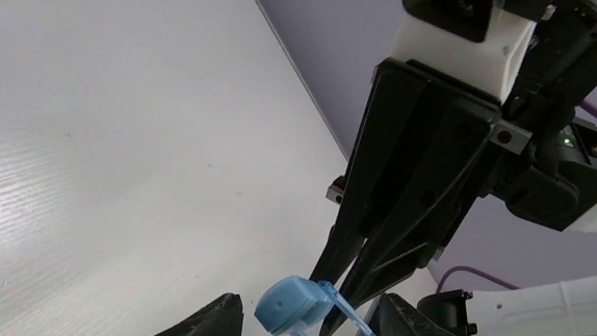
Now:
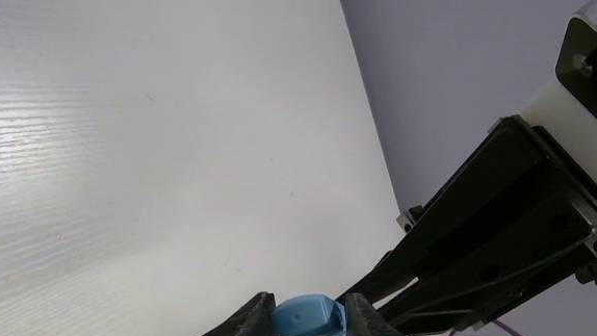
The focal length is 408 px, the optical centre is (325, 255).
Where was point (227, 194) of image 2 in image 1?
[169, 207]
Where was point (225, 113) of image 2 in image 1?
[150, 132]
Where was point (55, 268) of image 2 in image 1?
[4, 313]
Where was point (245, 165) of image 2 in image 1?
[183, 177]
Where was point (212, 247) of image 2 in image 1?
[164, 260]
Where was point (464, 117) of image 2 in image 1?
hidden
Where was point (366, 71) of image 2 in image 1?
[298, 57]
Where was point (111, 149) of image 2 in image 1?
[38, 191]
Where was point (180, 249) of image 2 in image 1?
[130, 269]
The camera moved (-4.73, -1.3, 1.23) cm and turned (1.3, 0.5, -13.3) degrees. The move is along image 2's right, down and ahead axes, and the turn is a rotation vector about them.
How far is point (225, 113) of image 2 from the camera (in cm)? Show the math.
Same point in image 1: (150, 132)
Lens distortion: small
Corrected for the turn = (150, 132) rotated by (-1.3, -0.5, 13.3) degrees = (179, 104)
Disparity in x = 179 - 225 = -46 px
Pixels from centre = 179 - 325 = -146 px
Depth = (focal length * move right - pixels from centre * move ahead) / disparity = (408 * (-4.73) - (-146) * 1.23) / (-46) = (-1929.84 - (-179.58)) / (-46) = -1750.26 / (-46) = 38.0 cm
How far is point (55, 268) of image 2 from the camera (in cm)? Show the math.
Same point in image 1: (4, 313)
Lens distortion: small
Corrected for the turn = (4, 313) rotated by (-1.3, -0.5, 13.3) degrees = (-8, 246)
Disparity in x = -8 - 55 = -63 px
Pixels from centre = -8 - 325 = -333 px
Depth = (focal length * move right - pixels from centre * move ahead) / disparity = (408 * (-4.73) - (-333) * 1.23) / (-63) = (-1929.84 - (-409.59)) / (-63) = -1520.25 / (-63) = 24.1 cm
